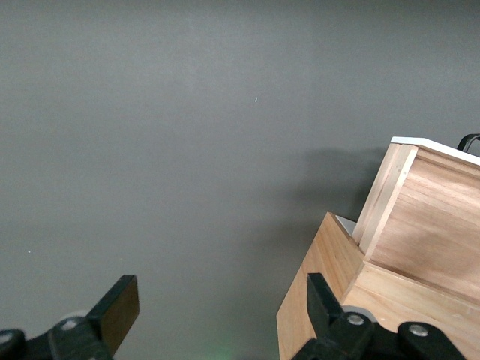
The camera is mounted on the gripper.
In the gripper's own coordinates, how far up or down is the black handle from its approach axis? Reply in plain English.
Shift 9.2 centimeters up to line up.

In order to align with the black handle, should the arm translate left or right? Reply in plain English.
That's right.

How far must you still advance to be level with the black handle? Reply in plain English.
22.7 centimeters or so.

